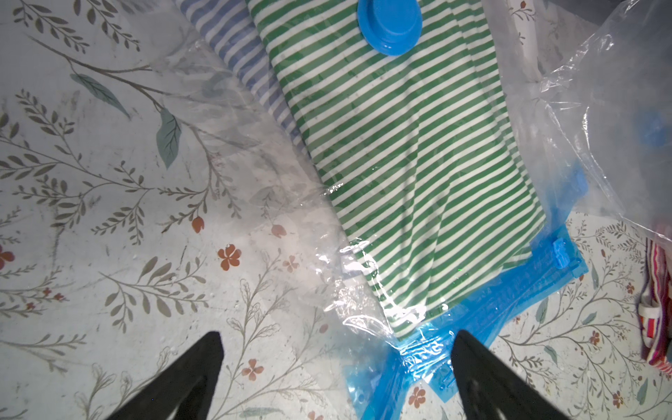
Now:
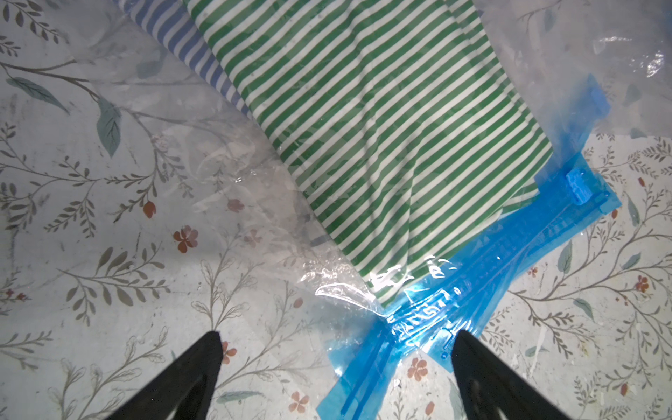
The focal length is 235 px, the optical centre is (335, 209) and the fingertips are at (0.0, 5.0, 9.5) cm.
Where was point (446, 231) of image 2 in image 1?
[459, 280]
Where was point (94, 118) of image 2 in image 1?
[155, 127]
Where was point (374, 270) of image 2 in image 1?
[397, 307]
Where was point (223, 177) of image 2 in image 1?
[270, 202]
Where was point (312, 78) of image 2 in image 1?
[368, 131]
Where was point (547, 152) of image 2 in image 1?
[542, 222]
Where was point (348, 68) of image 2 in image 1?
[399, 127]
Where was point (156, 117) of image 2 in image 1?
[215, 136]
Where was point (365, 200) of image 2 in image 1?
[398, 244]
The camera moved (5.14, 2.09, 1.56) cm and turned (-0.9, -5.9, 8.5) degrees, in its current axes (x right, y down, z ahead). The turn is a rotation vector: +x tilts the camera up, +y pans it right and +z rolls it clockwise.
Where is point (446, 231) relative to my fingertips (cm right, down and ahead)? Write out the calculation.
Match in image 1: (459, 280)
Lens distortion: small
Corrected for the turn = (459, 280) rotated by (0.9, 5.9, -8.5) degrees = (501, 258)
Shift in x = 501 - 446 = 55 px
Pixels from centre = 501 - 335 = 166 px
Depth = (focal length * move right - pixels from centre * move ahead) / shift = (235 * 5.14 - 166 * 1.56) / 55 = (1207.9 - 258.96) / 55 = 948.94 / 55 = 17.3 cm
Right of the camera = (x - centre x) * depth / focal length = (446 - 335) * 17.3 / 235 = 8.2 cm
Down from the camera = (y - centre y) * depth / focal length = (231 - 209) * 17.3 / 235 = 1.6 cm
From the fingertips = (right, down, depth) - fingertips = (8.2, 1.6, 17.3) - (0.0, 5.0, 9.5) = (8.2, -3.4, 7.8) cm
Would closing now pinch that exact spot? no
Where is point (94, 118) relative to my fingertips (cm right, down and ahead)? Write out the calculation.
Match in image 1: (155, 127)
Lens distortion: small
Corrected for the turn = (155, 127) rotated by (0.9, 5.9, -8.5) degrees = (181, 153)
Shift in x = 181 - 94 = 87 px
Pixels from centre = 181 - 335 = -154 px
Depth = (focal length * move right - pixels from centre * move ahead) / shift = (235 * 5.14 - (-154) * 1.56) / 87 = (1207.9 - (-240.24)) / 87 = 1448.14 / 87 = 16.6 cm
Right of the camera ≈ -17.1 cm
Down from the camera ≈ -6.1 cm
From the fingertips = (right, down, depth) - fingertips = (-17.1, -6.1, 16.6) - (0.0, 5.0, 9.5) = (-17.1, -11.1, 7.1) cm
Would closing now pinch that exact spot? no
